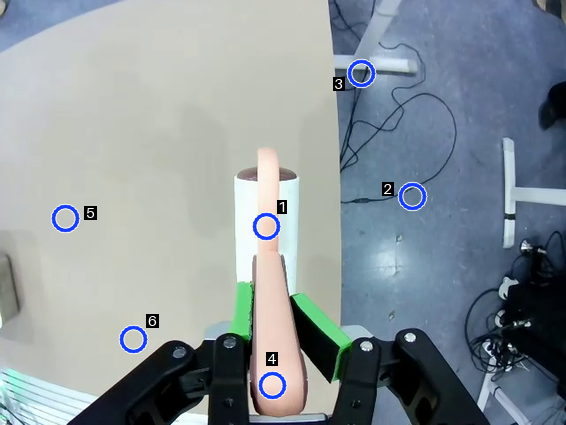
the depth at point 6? The camera sees point 6 at a depth of 15 inches.
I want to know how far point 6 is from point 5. Point 6 and point 5 are 8 inches apart.
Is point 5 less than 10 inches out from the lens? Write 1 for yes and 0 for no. 0
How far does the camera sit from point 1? The picture puts point 1 at a depth of 7 inches.
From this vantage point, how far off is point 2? The camera is separated from point 2 by 48 inches.
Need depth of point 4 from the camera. From the lens, point 4 is about 4 inches away.
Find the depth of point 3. From where the picture was taken, point 3 is about 46 inches away.
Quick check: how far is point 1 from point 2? The Euclidean distance from point 1 to point 2 measures 46 inches.
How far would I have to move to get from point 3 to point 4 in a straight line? Point 3 and point 4 are 51 inches apart.
